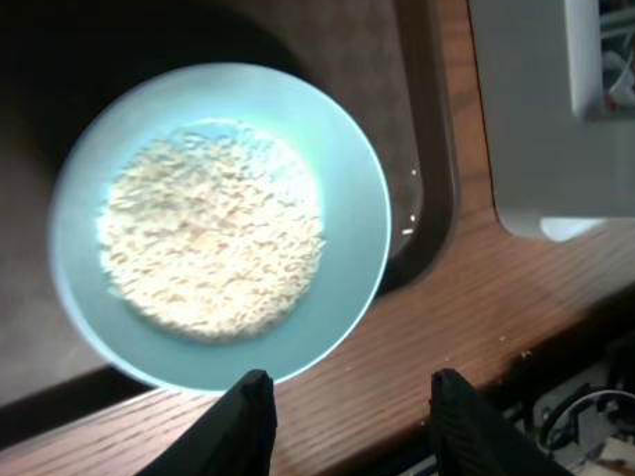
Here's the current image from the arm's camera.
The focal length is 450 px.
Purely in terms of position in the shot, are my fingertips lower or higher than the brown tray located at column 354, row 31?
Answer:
lower
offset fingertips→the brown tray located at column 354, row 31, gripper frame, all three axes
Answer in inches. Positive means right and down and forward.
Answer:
[+0.1, -2.5, +6.5]
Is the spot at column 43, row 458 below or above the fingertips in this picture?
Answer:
below
